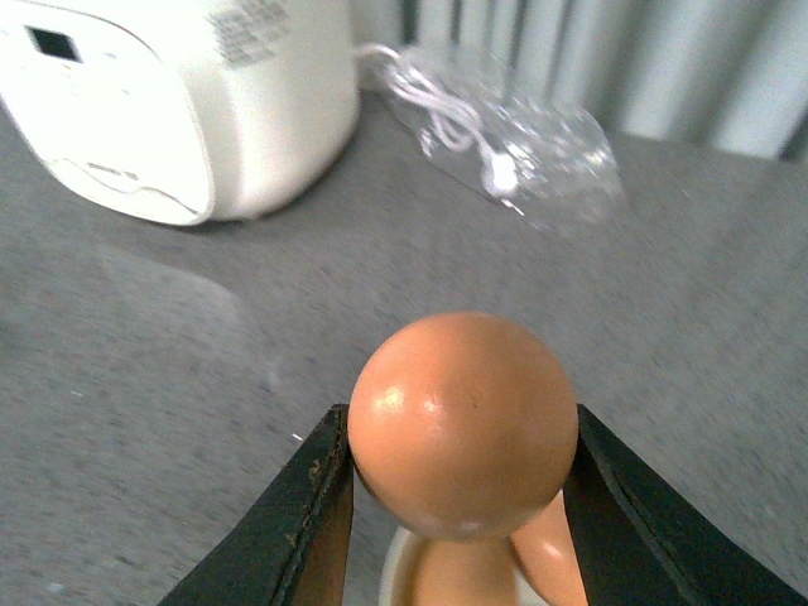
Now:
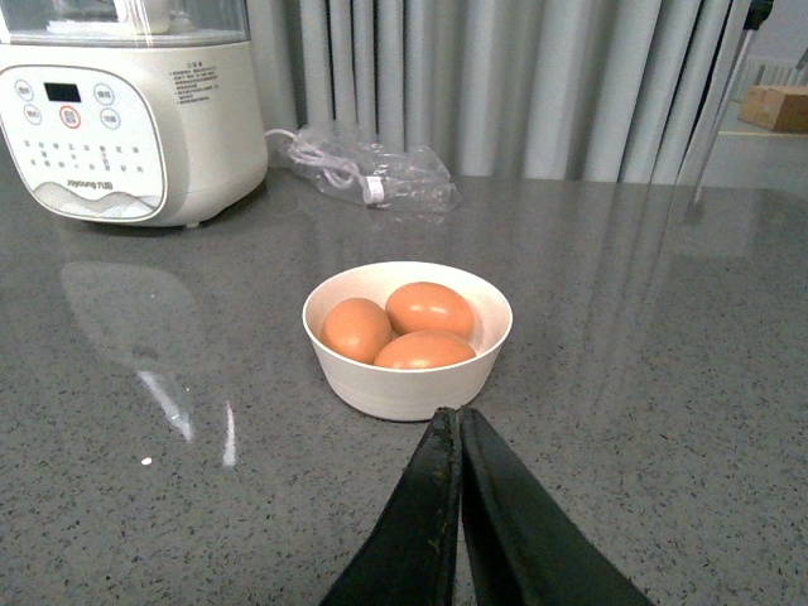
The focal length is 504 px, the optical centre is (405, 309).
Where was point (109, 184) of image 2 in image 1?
[138, 177]
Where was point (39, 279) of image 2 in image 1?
[57, 309]
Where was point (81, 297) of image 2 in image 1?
[102, 357]
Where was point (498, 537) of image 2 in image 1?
on the gripper
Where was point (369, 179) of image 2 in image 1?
[494, 160]
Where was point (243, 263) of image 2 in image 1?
[310, 310]
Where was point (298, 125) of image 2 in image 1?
[404, 36]
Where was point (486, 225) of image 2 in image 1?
[656, 259]
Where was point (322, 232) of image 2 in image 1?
[422, 250]
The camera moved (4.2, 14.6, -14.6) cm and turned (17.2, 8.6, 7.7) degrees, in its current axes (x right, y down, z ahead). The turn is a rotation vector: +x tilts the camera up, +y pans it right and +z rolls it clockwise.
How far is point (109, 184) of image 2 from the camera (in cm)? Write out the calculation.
Same point in image 1: (138, 177)
Lens distortion: small
Corrected for the turn = (138, 177) rotated by (-17.2, -8.6, -7.7) degrees = (33, 371)
Parallax in y = 371 - 184 = 187 px
Pixels from centre = 371 - 309 = 62 px
Depth = (focal length * move down - pixels from centre * move ahead) / parallax = (504 * 14.6 - 62 * (-14.6)) / 187 = (7358.4 - (-905.2)) / 187 = 8263.6 / 187 = 44.2 cm
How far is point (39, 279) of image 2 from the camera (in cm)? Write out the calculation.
Same point in image 1: (57, 309)
Lens distortion: small
Corrected for the turn = (57, 309) rotated by (-17.2, -8.6, -7.7) degrees = (-83, 539)
Parallax in y = 539 - 279 = 260 px
Pixels from centre = 539 - 309 = 230 px
Depth = (focal length * move down - pixels from centre * move ahead) / parallax = (504 * 14.6 - 230 * (-14.6)) / 260 = (7358.4 - (-3358)) / 260 = 10716.4 / 260 = 41.2 cm
